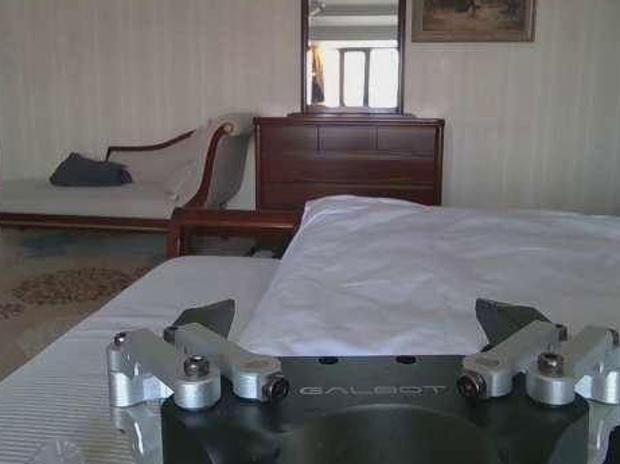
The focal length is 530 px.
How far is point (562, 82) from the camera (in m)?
3.491
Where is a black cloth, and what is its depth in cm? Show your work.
Position in the image: (78, 171)
Edge pixels: (57, 169), (125, 169)
Span in pixels = 125 - 57 = 68 px
Real span ≈ 43.4 cm
Depth = focal length * real span / span in pixels = 530 * 43.4 / 68 = 338.3 cm
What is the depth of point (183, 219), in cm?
182.0
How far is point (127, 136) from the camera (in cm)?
383.7
